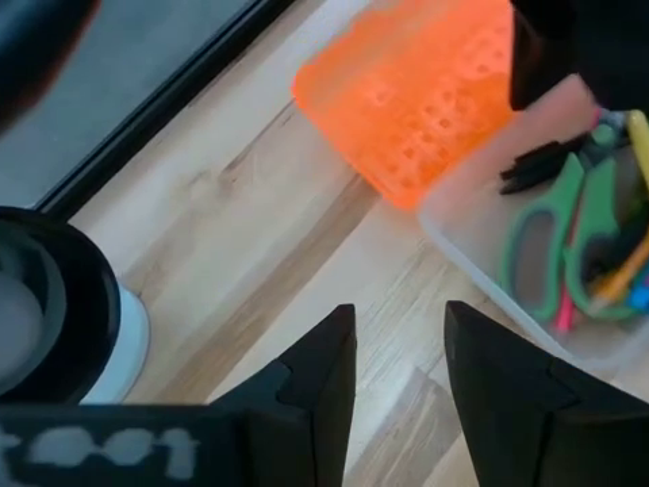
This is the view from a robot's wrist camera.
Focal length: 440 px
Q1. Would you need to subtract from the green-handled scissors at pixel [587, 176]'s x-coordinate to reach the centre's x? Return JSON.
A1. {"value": "yes"}

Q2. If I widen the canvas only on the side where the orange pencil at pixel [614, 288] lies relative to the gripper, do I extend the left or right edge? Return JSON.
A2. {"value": "right"}

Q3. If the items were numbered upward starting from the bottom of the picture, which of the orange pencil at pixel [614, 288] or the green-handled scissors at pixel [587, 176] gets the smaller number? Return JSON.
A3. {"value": "the orange pencil"}

